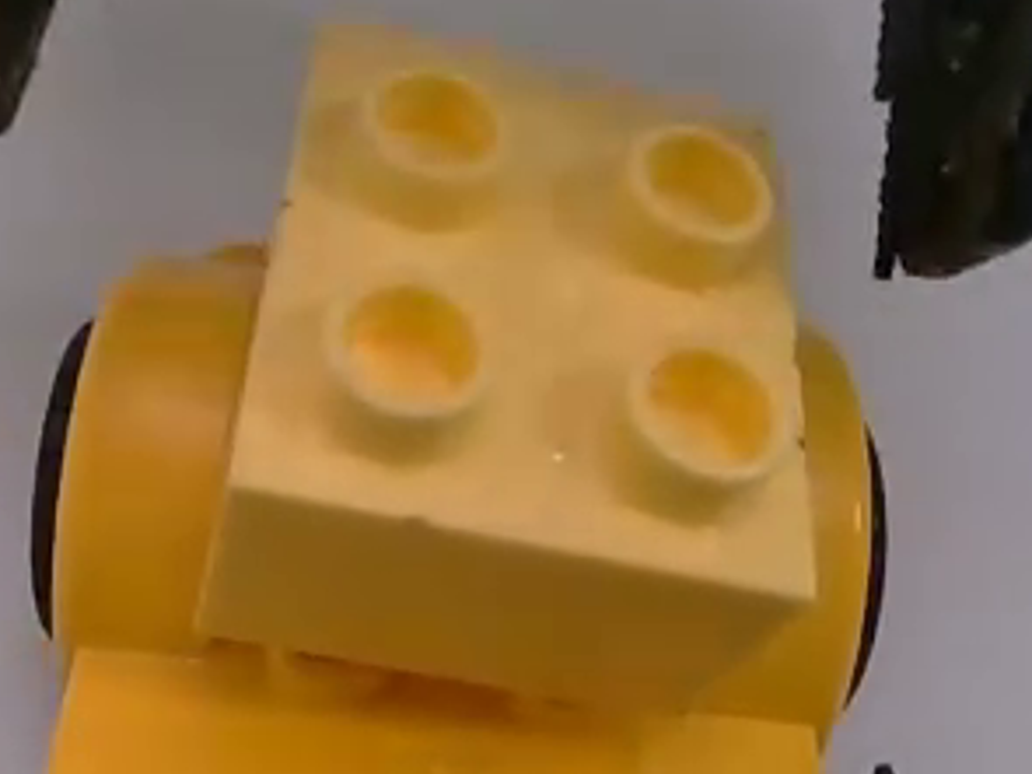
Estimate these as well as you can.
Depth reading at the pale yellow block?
78 mm
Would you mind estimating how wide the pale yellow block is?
32 mm
